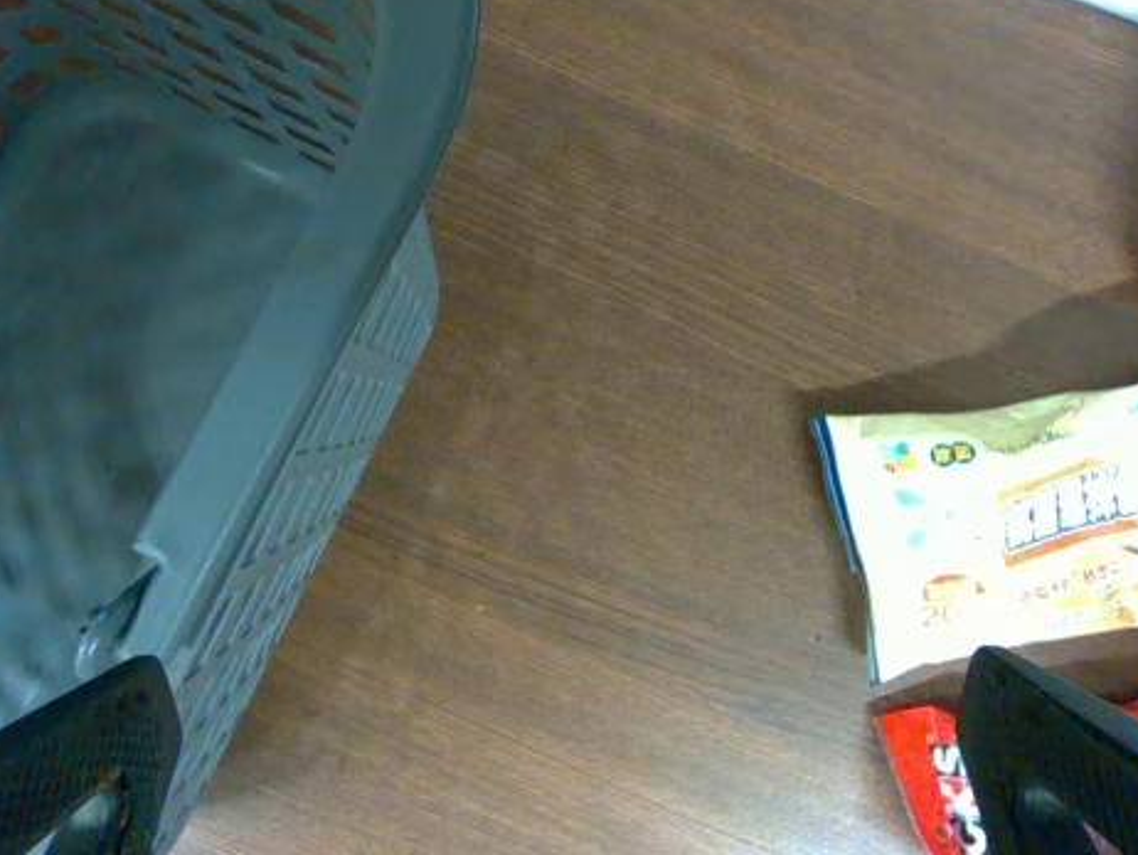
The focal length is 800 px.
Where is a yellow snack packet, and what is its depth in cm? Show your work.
Position in the image: (1072, 513)
Opposite edges: (1051, 397), (1092, 633)
Span in the image = sqrt((1092 - 1051)**2 + (633 - 397)**2) = 240 px
Physical span ~ 11.9 cm
Distance from the camera = focal length * physical span / span in the image = 800 * 11.9 / 240 = 39.7 cm
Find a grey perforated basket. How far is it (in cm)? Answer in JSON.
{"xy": [114, 151], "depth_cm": 40.3}
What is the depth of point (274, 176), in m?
0.40
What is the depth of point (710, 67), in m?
0.43
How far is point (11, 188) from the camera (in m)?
0.40
